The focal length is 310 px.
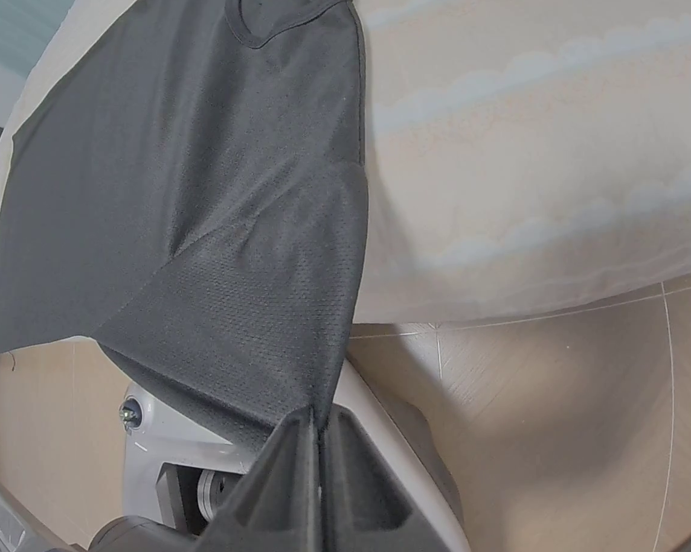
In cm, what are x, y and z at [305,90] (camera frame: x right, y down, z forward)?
(-2.0, -10.0, 15.2)

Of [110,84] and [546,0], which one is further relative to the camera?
[110,84]

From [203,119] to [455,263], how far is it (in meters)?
0.170

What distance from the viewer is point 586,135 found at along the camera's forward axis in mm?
110

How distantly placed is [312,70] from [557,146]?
0.426 ft

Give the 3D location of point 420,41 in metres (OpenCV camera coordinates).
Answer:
(0.043, -0.123, 0.139)

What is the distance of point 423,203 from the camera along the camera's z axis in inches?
5.25

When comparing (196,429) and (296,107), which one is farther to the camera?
(196,429)

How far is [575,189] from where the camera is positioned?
0.378ft

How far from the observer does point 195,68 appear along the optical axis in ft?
0.619

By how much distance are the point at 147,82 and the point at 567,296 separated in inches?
14.05

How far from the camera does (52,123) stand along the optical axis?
11.67 inches

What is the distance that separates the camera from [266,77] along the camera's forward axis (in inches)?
6.49

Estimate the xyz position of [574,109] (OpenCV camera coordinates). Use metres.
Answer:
(0.103, -0.070, 0.111)

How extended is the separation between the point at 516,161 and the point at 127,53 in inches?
15.44

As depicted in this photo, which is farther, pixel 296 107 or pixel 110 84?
pixel 110 84

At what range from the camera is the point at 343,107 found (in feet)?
0.462

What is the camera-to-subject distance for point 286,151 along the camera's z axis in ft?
0.501

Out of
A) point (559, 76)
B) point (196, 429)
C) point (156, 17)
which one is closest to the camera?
point (559, 76)

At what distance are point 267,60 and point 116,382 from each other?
3.323 feet

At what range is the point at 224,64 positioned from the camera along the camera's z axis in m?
0.173

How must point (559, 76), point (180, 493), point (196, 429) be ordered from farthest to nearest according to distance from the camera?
point (180, 493), point (196, 429), point (559, 76)

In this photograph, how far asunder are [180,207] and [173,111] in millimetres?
89
